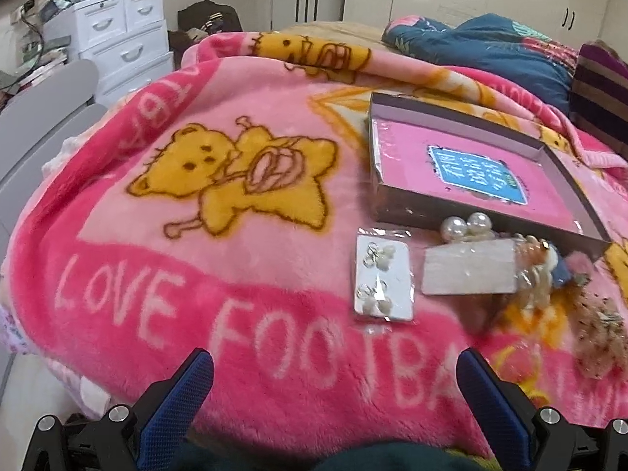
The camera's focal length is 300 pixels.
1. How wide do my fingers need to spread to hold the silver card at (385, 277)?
around 4.2 cm
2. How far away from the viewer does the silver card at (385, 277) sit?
around 20.3 cm
